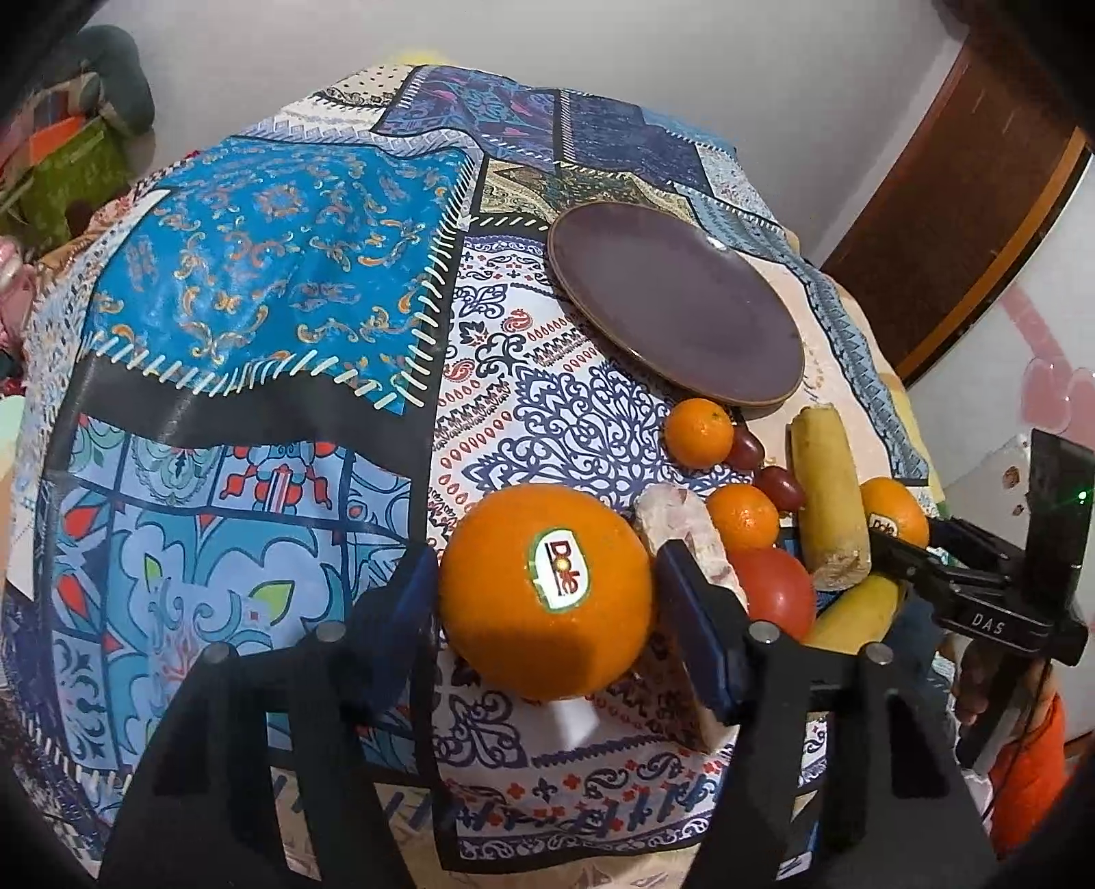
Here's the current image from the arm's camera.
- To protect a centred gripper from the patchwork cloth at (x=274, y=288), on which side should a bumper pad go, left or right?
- Left.
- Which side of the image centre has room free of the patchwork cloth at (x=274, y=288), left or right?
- Right.
